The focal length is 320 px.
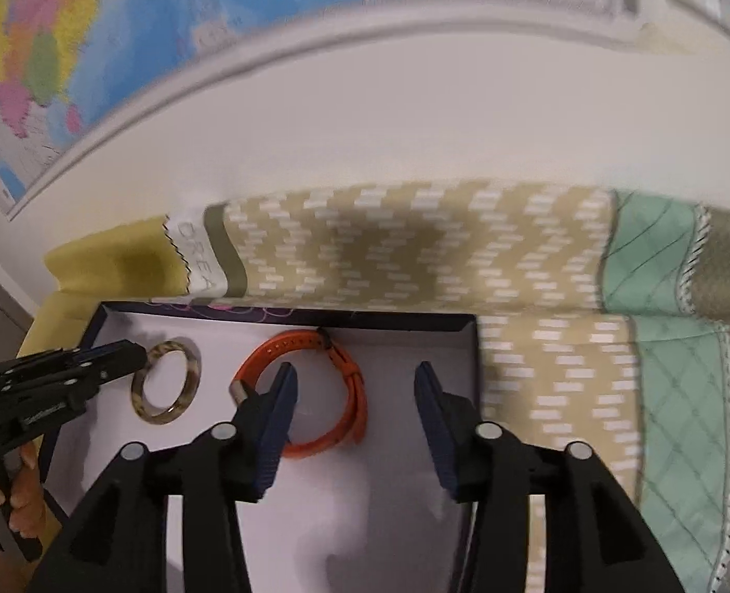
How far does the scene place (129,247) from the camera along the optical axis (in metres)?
0.279

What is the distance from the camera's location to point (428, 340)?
169 mm

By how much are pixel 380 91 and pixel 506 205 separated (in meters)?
0.102

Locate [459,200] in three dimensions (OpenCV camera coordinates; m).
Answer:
(0.059, -0.059, 0.186)

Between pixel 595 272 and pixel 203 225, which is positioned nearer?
pixel 595 272

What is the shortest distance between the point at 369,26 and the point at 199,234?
210mm

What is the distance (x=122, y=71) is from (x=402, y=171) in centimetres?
23.0

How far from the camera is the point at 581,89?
0.399 feet

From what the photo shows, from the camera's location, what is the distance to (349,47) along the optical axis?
13.6cm

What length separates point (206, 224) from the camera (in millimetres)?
238

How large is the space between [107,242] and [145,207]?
0.334ft

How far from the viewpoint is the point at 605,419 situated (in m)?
0.121

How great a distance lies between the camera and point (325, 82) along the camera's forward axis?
6.11 inches

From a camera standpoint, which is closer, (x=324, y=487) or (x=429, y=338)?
(x=324, y=487)

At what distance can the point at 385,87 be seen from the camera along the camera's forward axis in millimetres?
153

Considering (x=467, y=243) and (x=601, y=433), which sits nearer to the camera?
(x=601, y=433)

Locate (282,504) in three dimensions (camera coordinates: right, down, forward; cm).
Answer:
(-4.1, 10.8, 13.6)

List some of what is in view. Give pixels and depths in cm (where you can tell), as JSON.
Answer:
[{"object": "tortoiseshell bangle", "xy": [190, 371]}, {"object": "orange smartwatch", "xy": [320, 392], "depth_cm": 17.0}, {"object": "white floor", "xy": [403, 366], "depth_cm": 16.8}, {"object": "map", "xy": [65, 34]}]
